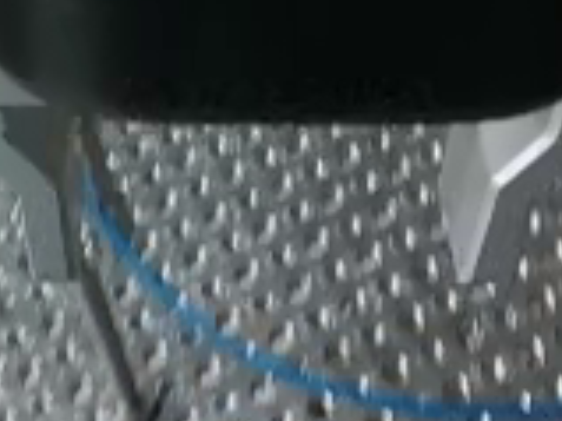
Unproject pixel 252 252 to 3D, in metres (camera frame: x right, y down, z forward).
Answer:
(-0.010, 0.015, 0.389)

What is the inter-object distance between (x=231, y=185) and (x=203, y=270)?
0.120 feet

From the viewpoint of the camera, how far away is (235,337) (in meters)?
0.37

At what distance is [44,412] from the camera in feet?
1.20

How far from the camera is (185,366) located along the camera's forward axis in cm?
37.1

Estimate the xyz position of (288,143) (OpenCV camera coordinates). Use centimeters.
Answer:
(0.3, -2.6, 41.4)

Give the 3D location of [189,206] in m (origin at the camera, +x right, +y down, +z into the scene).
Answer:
(-0.034, -0.001, 0.398)

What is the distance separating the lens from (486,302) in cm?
37.8

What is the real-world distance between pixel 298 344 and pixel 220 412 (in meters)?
0.04

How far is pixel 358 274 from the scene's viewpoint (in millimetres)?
387

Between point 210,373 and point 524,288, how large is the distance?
11.3 centimetres

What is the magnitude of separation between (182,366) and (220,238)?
0.05 metres

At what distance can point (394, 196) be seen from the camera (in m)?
0.40

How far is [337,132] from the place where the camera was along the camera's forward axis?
0.42 m

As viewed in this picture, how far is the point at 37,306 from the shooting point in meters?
0.39

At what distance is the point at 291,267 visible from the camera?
1.270 feet
